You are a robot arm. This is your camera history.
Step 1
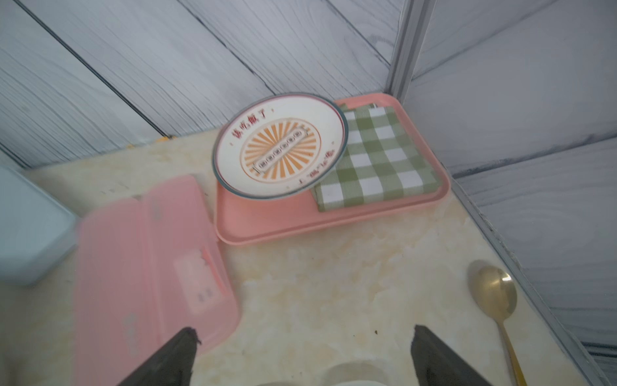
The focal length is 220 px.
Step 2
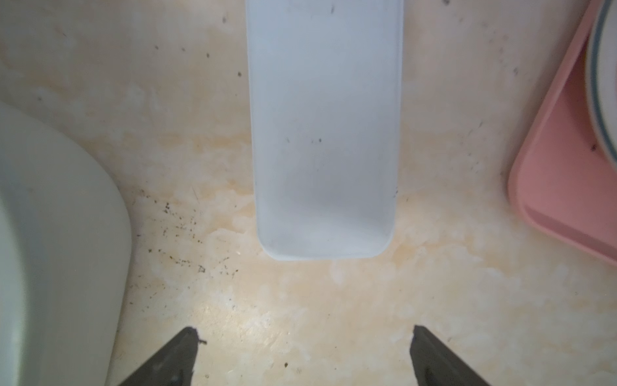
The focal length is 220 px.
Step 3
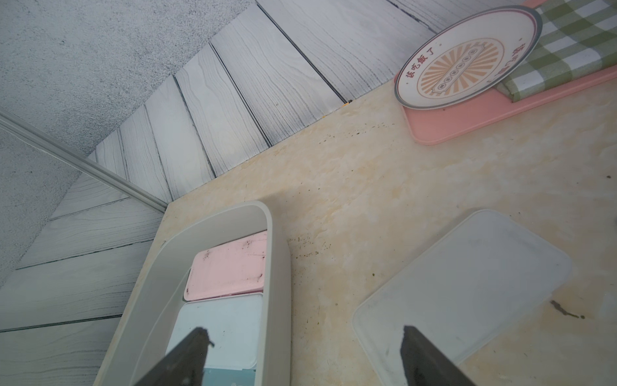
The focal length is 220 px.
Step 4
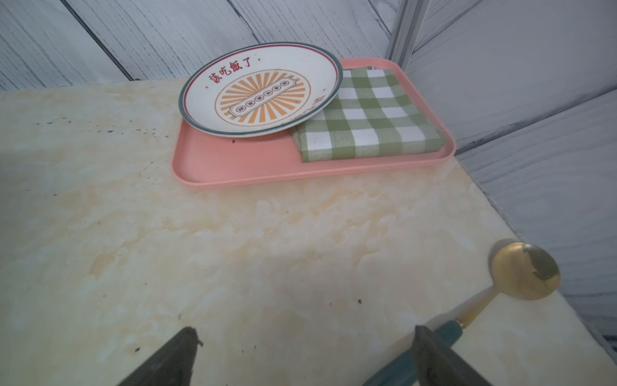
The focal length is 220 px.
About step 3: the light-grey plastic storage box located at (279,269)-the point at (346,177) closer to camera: The light-grey plastic storage box located at (279,269)
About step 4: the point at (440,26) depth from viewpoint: 323 mm
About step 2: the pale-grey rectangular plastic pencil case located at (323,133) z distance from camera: 128 mm
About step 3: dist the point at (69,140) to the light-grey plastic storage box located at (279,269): 735 mm
